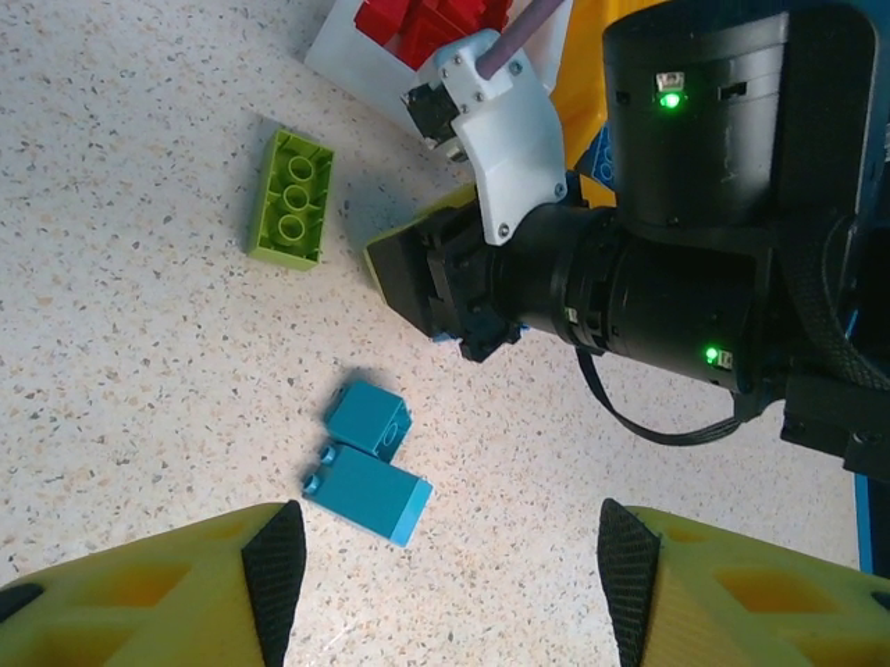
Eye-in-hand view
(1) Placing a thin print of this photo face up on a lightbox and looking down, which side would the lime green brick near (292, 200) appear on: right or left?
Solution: left
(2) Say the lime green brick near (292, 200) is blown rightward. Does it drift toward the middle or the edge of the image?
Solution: the middle
